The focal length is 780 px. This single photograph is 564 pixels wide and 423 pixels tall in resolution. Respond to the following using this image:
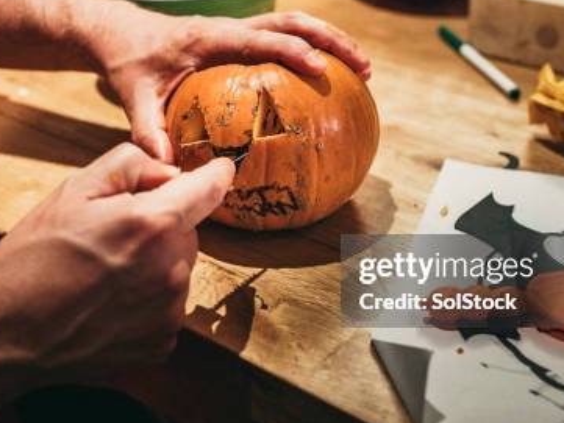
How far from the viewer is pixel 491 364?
2.42 feet

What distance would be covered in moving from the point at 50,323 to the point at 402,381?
326mm

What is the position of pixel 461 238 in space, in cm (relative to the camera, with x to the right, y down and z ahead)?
(21, 3, 90)

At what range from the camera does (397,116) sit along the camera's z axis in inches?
46.5

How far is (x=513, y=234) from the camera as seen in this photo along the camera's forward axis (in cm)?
90

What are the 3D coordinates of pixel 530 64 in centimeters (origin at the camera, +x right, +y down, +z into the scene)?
(42, -25, 132)

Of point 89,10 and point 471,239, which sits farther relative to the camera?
point 89,10

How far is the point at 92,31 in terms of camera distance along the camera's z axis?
3.51ft

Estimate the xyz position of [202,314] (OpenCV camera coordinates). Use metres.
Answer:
(-0.08, 0.11, 0.82)

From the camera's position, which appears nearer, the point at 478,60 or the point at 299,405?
the point at 299,405

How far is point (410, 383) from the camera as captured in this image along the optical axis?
0.72 metres

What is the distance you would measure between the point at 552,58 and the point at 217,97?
69cm

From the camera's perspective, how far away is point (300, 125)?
0.86 meters

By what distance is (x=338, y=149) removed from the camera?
0.88 metres

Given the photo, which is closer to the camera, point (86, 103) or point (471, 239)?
point (471, 239)

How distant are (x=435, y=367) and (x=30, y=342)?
0.37m

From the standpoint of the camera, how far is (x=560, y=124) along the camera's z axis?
1056 mm

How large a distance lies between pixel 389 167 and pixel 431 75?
0.31 metres

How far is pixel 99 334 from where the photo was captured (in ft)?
2.41

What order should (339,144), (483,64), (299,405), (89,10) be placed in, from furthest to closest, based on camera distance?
(483,64), (89,10), (339,144), (299,405)

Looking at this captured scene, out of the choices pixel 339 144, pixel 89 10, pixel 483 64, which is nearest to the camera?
pixel 339 144

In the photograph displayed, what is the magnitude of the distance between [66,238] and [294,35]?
1.33ft

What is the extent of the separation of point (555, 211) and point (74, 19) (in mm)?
702
